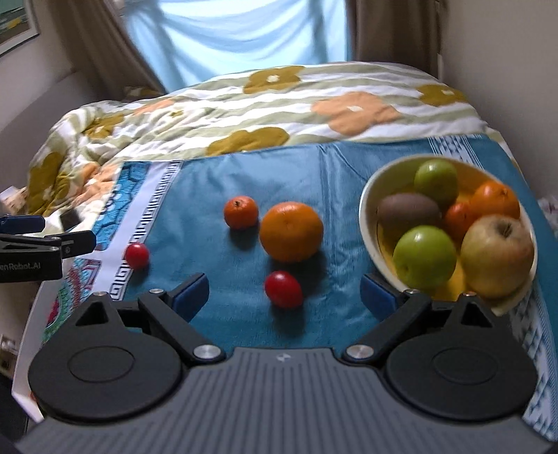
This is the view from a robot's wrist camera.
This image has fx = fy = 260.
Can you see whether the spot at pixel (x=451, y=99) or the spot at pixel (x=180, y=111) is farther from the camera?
the spot at pixel (x=180, y=111)
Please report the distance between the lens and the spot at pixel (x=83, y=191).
776 millimeters
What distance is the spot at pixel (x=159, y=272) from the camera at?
262 millimeters
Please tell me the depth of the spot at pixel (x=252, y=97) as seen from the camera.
982 millimeters
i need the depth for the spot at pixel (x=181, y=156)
792 millimeters
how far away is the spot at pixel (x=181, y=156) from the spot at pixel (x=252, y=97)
402 millimeters
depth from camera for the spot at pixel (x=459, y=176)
259 millimeters
